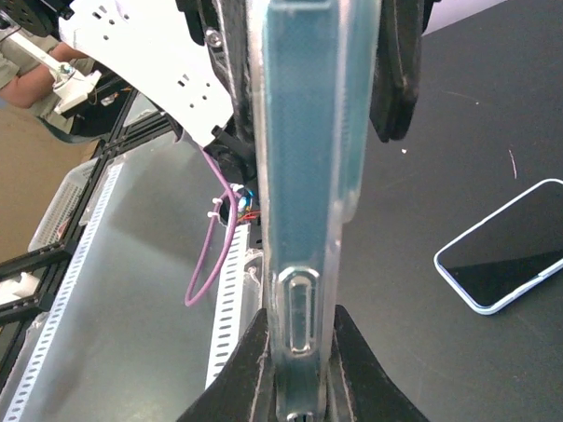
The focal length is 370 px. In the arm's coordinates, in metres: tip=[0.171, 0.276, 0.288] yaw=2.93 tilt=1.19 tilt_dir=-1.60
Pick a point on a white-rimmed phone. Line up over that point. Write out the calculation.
White-rimmed phone: pixel (539, 233)
Where the gripper would land: below the image
Gap right in the image ≈ 0.127 m
Gap up in the image ≈ 0.161 m
Image right, in the arm's axes = (cos(yaw), sin(yaw)) = (cos(2.93), sin(2.93)) = (-0.978, 0.210)
Image up, in the arm's axes = (-sin(yaw), cos(yaw)) = (-0.210, -0.978)
Move = gap right * image right + gap up * image up = 0.127 * (-0.978, 0.210) + 0.161 * (-0.210, -0.978) = (-0.158, -0.131) m
Goal = tip + move = (0.171, 0.276) + (-0.158, -0.131) = (0.013, 0.145) m
Distance to move = sqrt((-0.158)^2 + (-0.131)^2) = 0.205 m
Lined up to begin with (within 0.02 m)? 0.205 >= 0.02, so no
